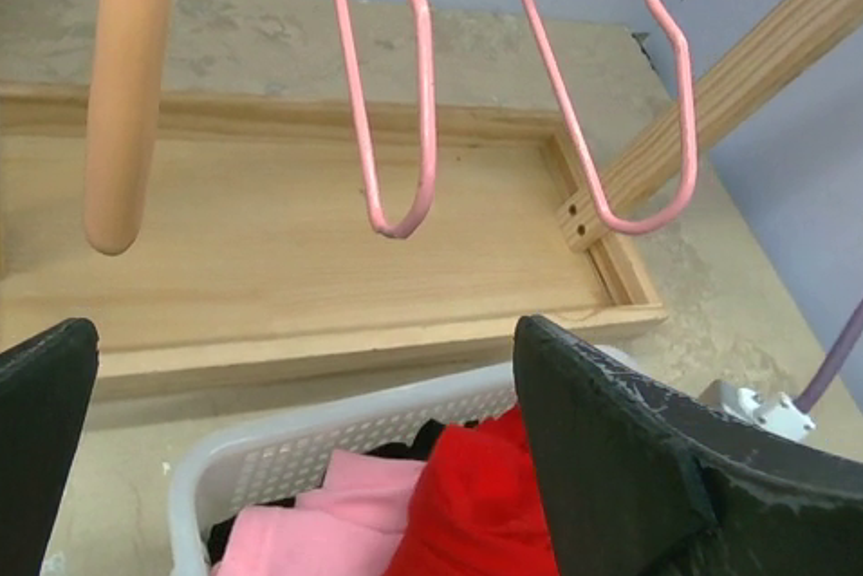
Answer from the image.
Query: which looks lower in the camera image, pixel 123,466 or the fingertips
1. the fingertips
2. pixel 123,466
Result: 2
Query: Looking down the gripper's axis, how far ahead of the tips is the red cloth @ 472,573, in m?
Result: 0.006 metres
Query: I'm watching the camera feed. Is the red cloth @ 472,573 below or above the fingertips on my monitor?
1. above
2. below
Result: 2
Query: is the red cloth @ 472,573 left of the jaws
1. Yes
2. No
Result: 2
